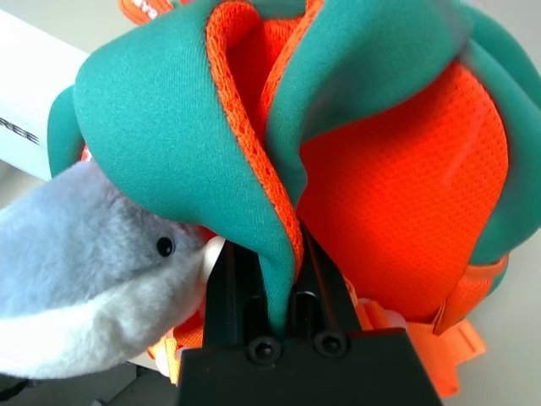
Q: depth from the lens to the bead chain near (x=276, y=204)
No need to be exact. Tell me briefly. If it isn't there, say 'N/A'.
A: N/A
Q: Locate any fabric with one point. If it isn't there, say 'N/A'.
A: (x=280, y=254)
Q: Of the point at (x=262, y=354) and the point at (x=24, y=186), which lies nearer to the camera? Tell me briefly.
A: The point at (x=262, y=354) is closer to the camera.
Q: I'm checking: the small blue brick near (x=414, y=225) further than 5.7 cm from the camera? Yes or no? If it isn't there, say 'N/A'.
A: N/A
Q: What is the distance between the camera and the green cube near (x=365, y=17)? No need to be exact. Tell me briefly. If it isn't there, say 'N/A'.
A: N/A
